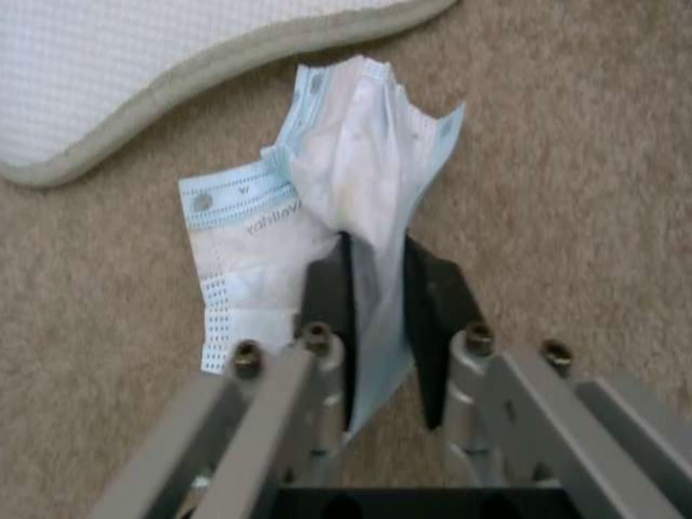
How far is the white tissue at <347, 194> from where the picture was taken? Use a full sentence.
The white tissue at <347, 194> sits 12.1 centimeters from the camera.

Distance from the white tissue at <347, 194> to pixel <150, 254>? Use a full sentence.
The direct distance between pixel <150, 254> and the white tissue at <347, 194> works out to 8.3 centimeters.

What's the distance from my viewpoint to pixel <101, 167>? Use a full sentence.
Relative to the camera, pixel <101, 167> sits at a depth of 15.2 centimeters.

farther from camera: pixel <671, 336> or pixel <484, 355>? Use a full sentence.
As for pixel <671, 336> and pixel <484, 355>, the farther away is pixel <671, 336>.

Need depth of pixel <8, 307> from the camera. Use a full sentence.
The estimated depth of pixel <8, 307> from the camera is 13.6 centimeters.

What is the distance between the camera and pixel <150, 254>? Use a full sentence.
Pixel <150, 254> lies at roughly 14.1 centimeters from the camera.

